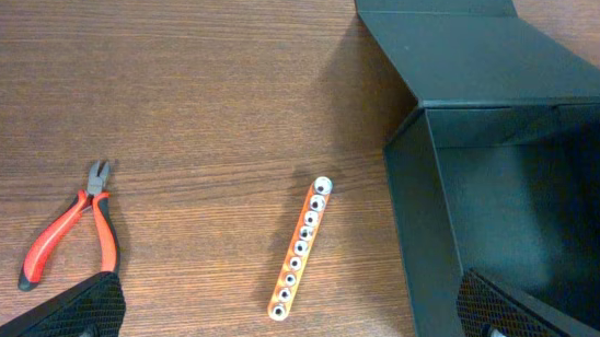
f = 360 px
Q: What's the depth to the spot at 322,101 in inches?
A: ~14.0 in
Q: What's the depth to the spot at 595,260 in inches?
A: ~13.2 in
Q: What's the depth to the spot at 72,84 in inches?
A: ~12.7 in
Q: What's the depth to the spot at 572,79 in inches?
A: ~12.6 in
Q: What's the depth to the spot at 185,231 in inches?
A: ~11.6 in
Q: What's the depth to the spot at 577,272 in inches?
A: ~13.0 in
